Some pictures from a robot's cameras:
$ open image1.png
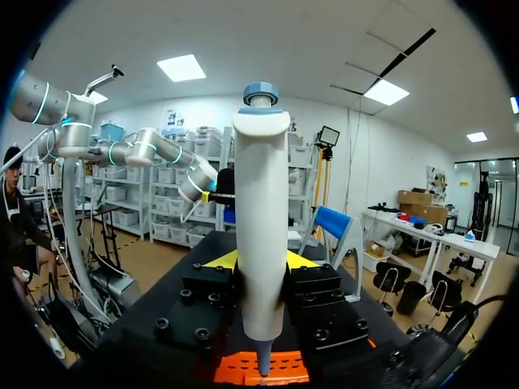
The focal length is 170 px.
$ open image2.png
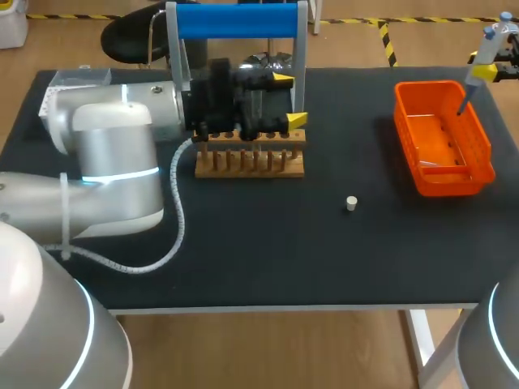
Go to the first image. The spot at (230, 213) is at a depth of 7.2 ft.
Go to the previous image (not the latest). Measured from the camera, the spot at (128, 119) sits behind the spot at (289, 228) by 1.6 ft.
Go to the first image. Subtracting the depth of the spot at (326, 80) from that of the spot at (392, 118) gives 1.8 ft.
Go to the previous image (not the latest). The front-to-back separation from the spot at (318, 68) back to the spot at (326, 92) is 1.9 ft.
